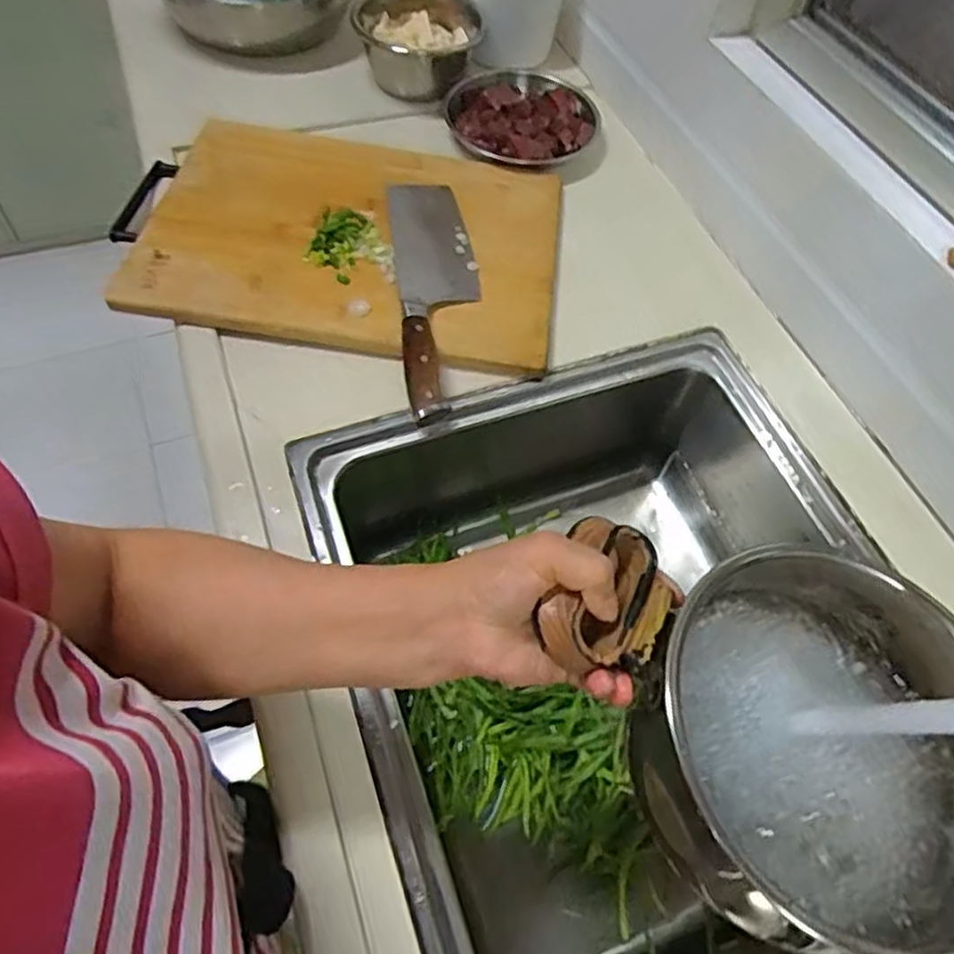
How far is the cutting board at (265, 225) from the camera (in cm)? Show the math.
Endpoints: (133, 243), (554, 307)
True size ≈ 42.8 cm
Size in pixels = sqrt((554 - 133)^2 + (307 - 243)^2) = 426 px
Focal length ≈ 710 px
Distance from the camera = focal length * true size / size in pixels = 710 * 42.8 / 426 = 71.3 cm
